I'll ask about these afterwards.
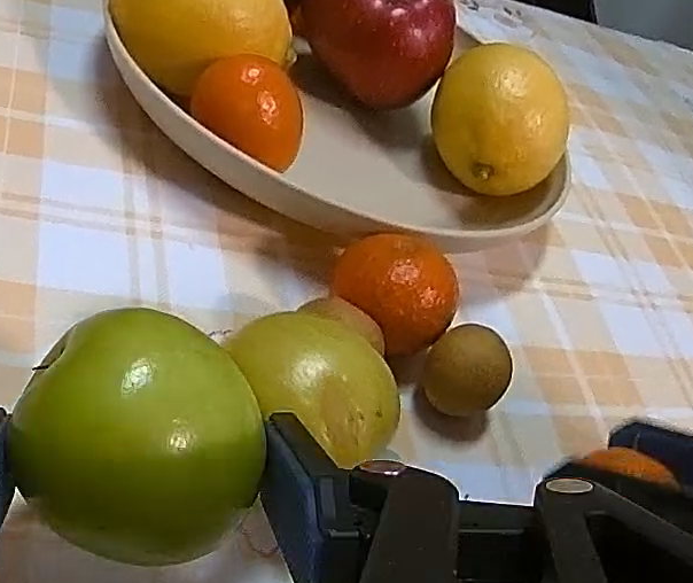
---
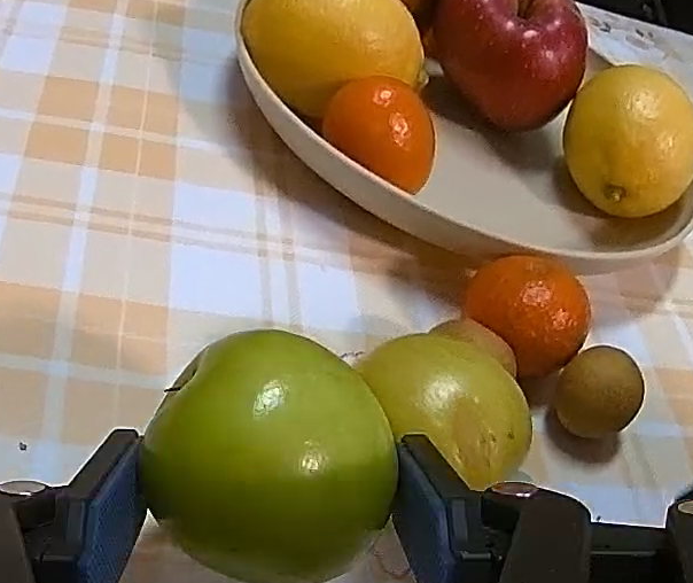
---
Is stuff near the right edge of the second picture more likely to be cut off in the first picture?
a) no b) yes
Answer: a
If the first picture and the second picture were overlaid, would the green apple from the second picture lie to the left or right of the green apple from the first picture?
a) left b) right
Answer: b
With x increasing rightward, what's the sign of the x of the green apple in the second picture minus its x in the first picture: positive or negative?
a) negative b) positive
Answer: b
